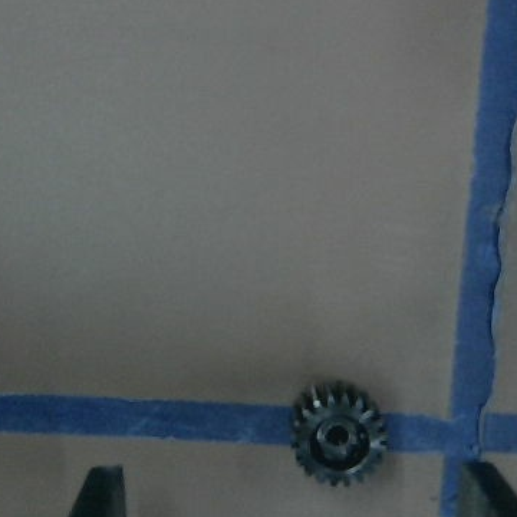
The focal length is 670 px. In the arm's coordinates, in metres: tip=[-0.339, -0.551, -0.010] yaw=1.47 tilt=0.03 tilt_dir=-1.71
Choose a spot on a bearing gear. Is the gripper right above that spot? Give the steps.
Bearing gear: pixel (336, 432)
Spot straight below the gripper: (287, 481)
Error right in the picture ~ 0.012 m
Error up in the picture ~ 0.014 m
Picture right, in the arm's axes = (cos(yaw), sin(yaw)) = (cos(1.47), sin(1.47)) = (0.101, 0.995)
Picture up, in the arm's axes = (-sin(yaw), cos(yaw)) = (-0.995, 0.101)
Move = error right * picture right + error up * picture up = 0.012 * (0.101, 0.995) + 0.014 * (-0.995, 0.101) = (-0.013, 0.013) m
New position = tip + move = (-0.339, -0.551) + (-0.013, 0.013) = (-0.352, -0.538) m
Distance to move = sqrt((-0.013)**2 + 0.013**2) = 0.018 m
Lined up (within 0.02 m)? 0.018 < 0.02, so yes
